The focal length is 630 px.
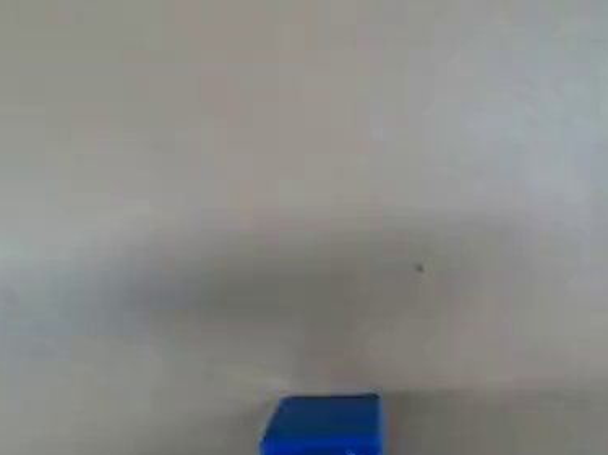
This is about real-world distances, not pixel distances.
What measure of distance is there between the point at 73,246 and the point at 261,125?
0.229 ft

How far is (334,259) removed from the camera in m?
0.185

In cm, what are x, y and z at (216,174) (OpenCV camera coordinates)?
(-2.5, -1.5, 19.1)

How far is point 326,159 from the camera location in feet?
0.607

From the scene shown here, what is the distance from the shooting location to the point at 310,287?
0.613 feet

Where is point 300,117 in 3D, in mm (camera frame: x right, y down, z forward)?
(-1, -31, 186)

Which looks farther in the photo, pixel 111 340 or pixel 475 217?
pixel 111 340

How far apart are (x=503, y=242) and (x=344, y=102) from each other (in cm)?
6.1

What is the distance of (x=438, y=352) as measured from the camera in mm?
180

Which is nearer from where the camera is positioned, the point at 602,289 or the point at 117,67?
the point at 602,289

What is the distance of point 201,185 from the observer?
192mm

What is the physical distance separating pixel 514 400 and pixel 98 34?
0.164 metres

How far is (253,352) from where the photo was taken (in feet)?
0.625

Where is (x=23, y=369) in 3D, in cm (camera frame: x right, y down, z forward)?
(-8.9, 4.6, 20.5)

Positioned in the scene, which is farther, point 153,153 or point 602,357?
point 153,153

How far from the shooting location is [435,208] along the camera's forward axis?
0.180 m

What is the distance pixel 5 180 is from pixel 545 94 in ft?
0.536

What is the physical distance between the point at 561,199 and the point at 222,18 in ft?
0.362

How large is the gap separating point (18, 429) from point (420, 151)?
155 mm

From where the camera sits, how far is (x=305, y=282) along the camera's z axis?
0.613ft

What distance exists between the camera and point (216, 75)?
0.190m
